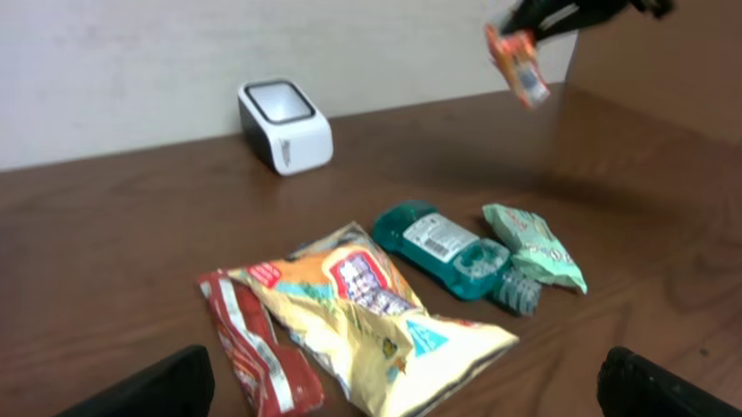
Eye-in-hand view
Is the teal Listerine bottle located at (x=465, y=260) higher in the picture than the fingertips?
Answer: yes
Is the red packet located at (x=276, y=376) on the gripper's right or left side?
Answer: left
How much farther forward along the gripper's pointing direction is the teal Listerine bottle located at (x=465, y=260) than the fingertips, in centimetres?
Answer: 24.9
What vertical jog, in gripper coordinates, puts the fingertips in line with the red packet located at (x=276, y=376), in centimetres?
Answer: down by 13.4
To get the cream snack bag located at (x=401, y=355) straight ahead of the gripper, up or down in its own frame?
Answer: down
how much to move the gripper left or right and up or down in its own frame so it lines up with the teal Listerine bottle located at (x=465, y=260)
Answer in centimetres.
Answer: right by 5.8 / down by 12.0
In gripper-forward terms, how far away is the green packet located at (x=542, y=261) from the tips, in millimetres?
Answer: 259
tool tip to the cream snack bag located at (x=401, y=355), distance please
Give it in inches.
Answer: 6.4
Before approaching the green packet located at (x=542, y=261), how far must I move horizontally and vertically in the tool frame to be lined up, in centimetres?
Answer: right by 13.3 / down by 12.7
